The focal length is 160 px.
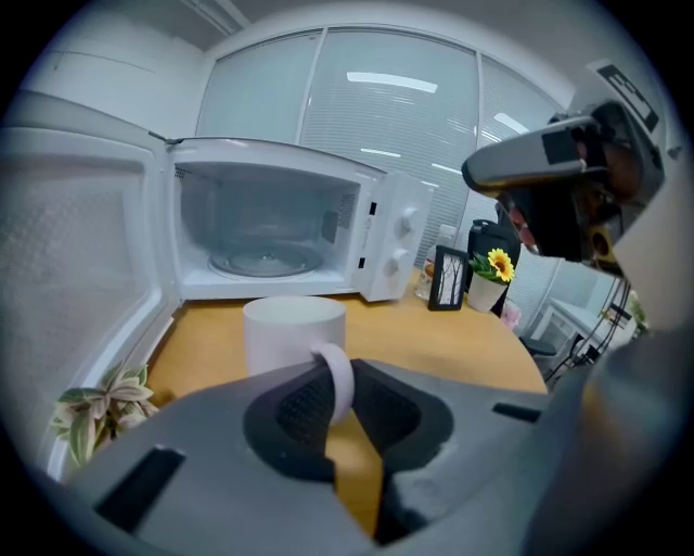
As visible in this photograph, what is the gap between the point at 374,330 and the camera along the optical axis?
0.267 m

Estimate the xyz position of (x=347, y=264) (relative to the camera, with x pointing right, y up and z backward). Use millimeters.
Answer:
(3, 24, -301)

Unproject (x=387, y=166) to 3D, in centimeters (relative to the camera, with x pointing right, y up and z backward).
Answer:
(24.5, 64.9, -83.6)

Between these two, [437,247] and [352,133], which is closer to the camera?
[437,247]

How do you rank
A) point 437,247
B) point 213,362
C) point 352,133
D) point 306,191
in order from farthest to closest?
1. point 352,133
2. point 306,191
3. point 437,247
4. point 213,362

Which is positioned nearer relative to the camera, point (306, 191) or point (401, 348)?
point (401, 348)

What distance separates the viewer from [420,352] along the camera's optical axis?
0.234 meters

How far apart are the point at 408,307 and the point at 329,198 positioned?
0.326 m

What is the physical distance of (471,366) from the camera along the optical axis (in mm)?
211

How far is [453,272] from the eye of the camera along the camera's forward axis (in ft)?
1.210

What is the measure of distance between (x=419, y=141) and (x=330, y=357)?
3.771 ft

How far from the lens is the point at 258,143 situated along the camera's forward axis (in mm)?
164

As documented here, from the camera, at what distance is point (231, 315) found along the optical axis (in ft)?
0.747

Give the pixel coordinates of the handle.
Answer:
[338,381]

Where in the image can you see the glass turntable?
[261,262]

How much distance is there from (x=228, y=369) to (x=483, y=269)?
0.581 metres

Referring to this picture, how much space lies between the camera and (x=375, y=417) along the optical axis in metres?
0.077

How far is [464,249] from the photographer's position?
89.9cm

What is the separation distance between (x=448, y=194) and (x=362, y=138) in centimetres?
61.1
